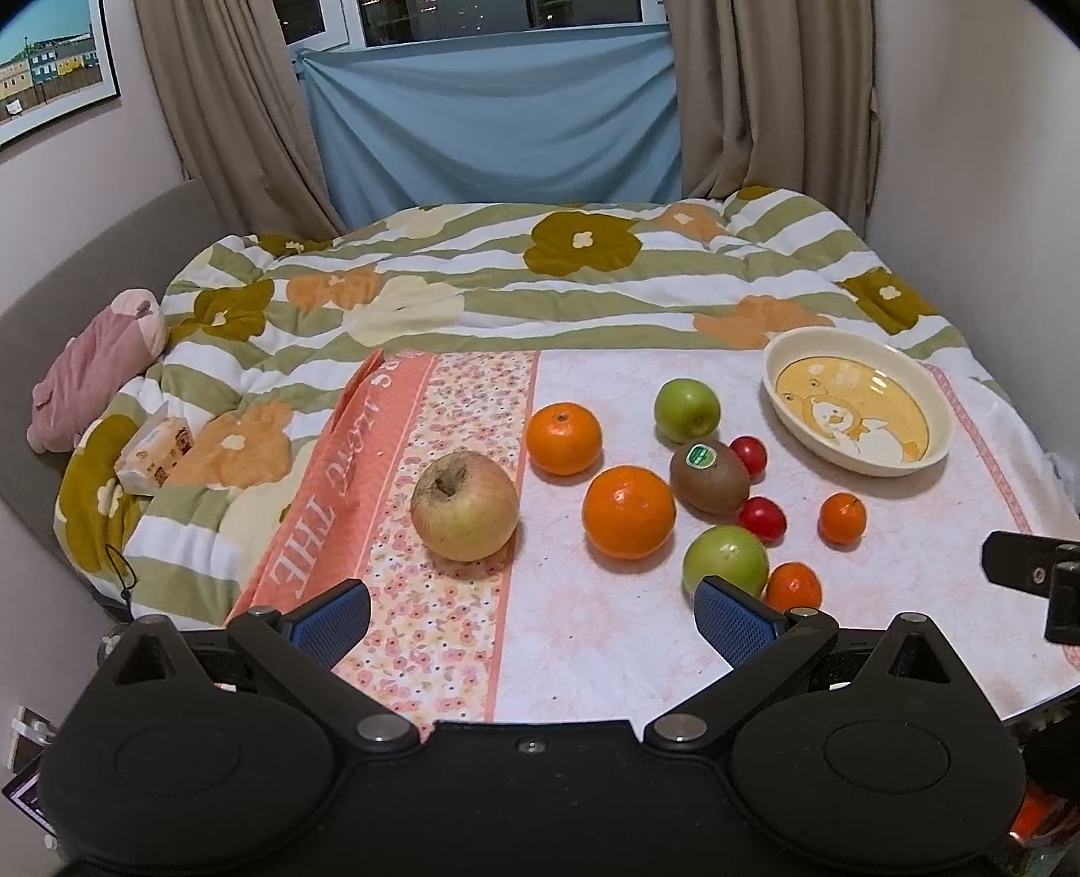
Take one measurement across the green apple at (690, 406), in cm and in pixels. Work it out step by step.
Real size ~ 5.3 cm
Opposite edges: (654, 418), (717, 398)
Apparent size = sqrt((717 - 654)**2 + (418 - 398)**2) = 66 px
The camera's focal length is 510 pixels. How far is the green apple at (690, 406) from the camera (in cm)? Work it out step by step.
Depth = focal length * real size / apparent size = 510 * 5.3 / 66 = 41.0 cm
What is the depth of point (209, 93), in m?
0.967
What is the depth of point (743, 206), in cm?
113.6
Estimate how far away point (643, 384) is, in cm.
46.1
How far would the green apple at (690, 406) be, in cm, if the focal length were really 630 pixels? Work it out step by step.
Depth = focal length * real size / apparent size = 630 * 5.3 / 66 = 50.6 cm
